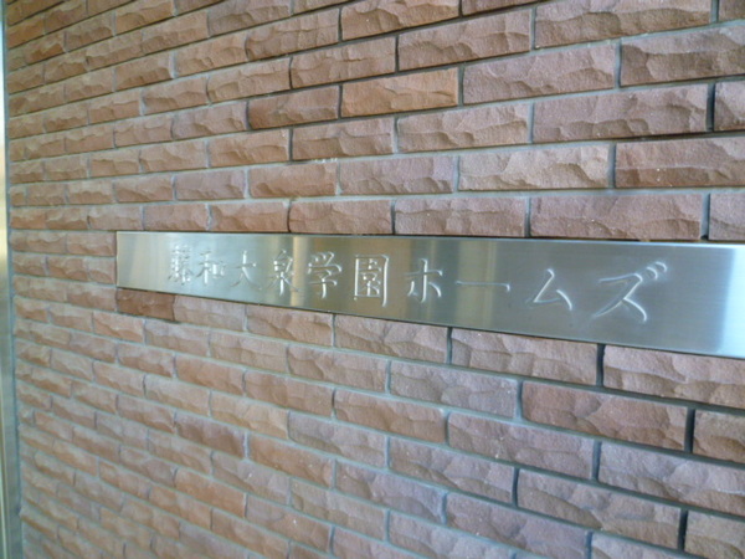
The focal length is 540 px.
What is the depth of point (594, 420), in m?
0.765
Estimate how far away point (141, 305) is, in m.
1.324
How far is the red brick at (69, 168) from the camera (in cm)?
151.5
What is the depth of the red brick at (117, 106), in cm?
138.8
